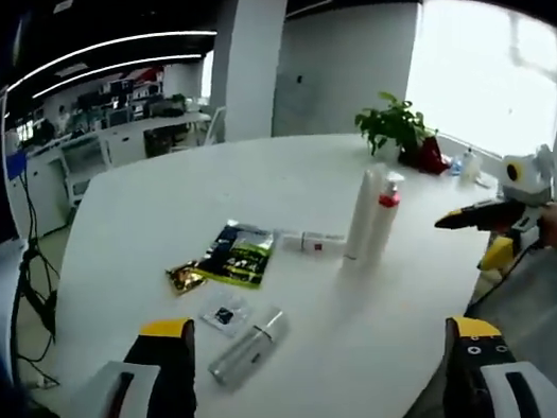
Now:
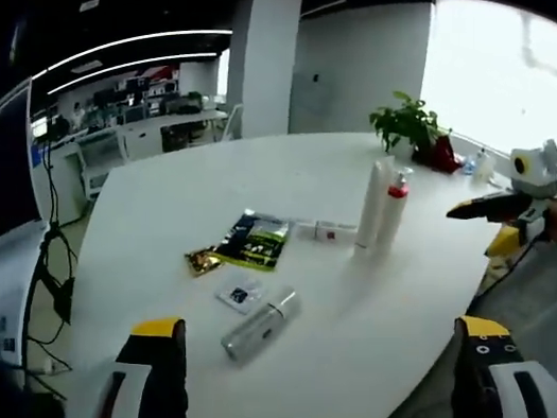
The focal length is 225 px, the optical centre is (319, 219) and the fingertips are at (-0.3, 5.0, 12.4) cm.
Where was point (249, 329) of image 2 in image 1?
[236, 354]
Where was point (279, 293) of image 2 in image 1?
[265, 313]
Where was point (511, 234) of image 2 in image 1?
[505, 245]
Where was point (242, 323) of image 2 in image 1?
[229, 347]
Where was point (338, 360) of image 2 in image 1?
[332, 381]
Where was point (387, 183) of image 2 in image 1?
[378, 191]
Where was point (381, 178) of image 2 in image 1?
[371, 187]
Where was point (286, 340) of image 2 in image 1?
[276, 362]
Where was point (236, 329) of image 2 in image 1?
[223, 354]
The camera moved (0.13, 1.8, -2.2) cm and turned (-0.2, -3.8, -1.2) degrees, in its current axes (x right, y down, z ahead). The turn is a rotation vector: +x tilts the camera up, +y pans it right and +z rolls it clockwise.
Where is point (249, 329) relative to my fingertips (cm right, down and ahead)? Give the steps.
Match in image 1: (236, 354)
Lens distortion: too large to triangulate
Estimated depth ≈ 23.2 cm
Right of the camera ≈ -8.2 cm
Down from the camera ≈ 12.9 cm
Offset = (right, down, depth) − fingertips = (-8.2, 12.9, 23.2) − (-0.3, 5.0, 12.4) = (-7.9, 7.9, 10.8) cm
Between the fingers? no
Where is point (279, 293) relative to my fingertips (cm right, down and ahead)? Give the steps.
Match in image 1: (265, 313)
Lens distortion: too large to triangulate
Estimated depth ≈ 29.7 cm
Right of the camera ≈ -5.5 cm
Down from the camera ≈ 10.3 cm
Offset = (right, down, depth) − fingertips = (-5.5, 10.3, 29.7) − (-0.3, 5.0, 12.4) = (-5.2, 5.3, 17.3) cm
Between the fingers? no
